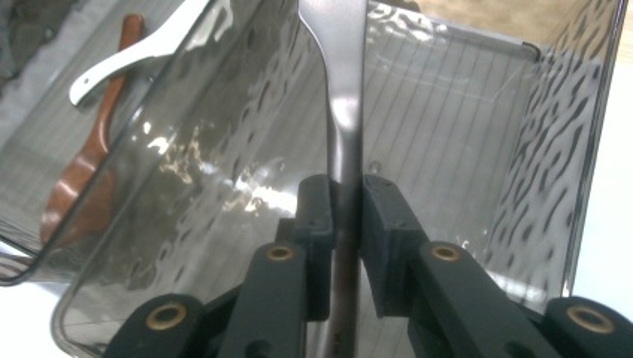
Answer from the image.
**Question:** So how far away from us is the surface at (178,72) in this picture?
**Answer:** About 150 millimeters.

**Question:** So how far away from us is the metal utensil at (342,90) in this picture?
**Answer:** About 89 millimeters.

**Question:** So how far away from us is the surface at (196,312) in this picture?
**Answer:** About 55 millimeters.

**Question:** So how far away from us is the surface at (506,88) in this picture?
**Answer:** About 216 millimeters.

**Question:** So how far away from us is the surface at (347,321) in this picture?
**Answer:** About 93 millimeters.

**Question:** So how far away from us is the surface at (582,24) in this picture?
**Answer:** About 175 millimeters.

